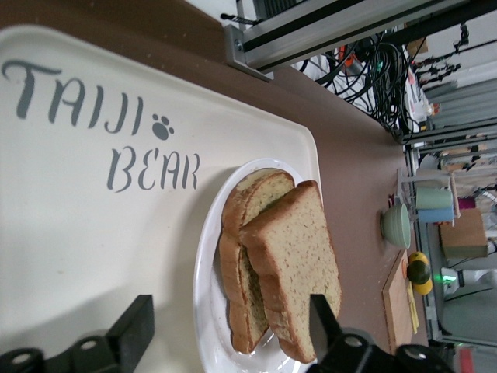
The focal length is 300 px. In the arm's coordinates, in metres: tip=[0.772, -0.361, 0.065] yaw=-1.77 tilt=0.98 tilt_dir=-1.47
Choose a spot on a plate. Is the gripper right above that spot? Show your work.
Plate: at (218, 355)
Where the gripper would land: (155, 292)
Offset right in the picture ≈ 0.044 m
Offset up in the picture ≈ -0.049 m
Picture right, in the arm's axes = (cos(yaw), sin(yaw)) = (cos(-1.77), sin(-1.77)) = (-0.198, -0.980)
Picture up, in the arm's axes = (-sin(yaw), cos(yaw)) = (0.980, -0.198)
Move = offset right × picture right + offset up × picture up = 0.044 × (-0.198, -0.980) + (-0.049) × (0.980, -0.198) = (-0.057, -0.033) m
New position = tip + move = (0.772, -0.361) + (-0.057, -0.033) = (0.715, -0.394) m
Length of the move = √((-0.057)² + (-0.033)²) = 0.066 m
Lined up (within 0.02 m)? 0.066 ≥ 0.02, so no
